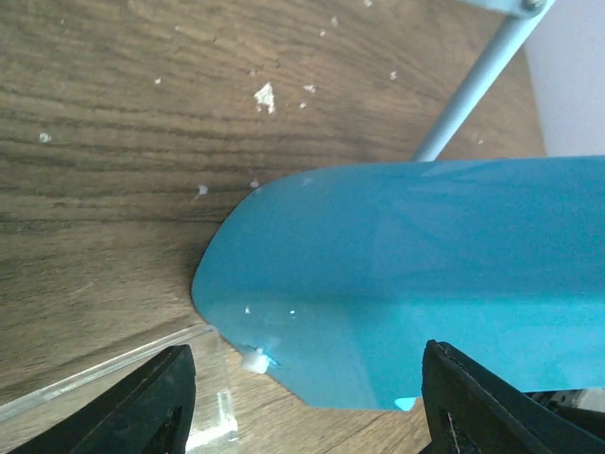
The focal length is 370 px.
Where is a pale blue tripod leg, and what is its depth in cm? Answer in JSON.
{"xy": [513, 32], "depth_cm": 17.2}
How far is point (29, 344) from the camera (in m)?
0.133
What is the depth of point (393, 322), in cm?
11.8
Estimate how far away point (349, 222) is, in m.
0.138
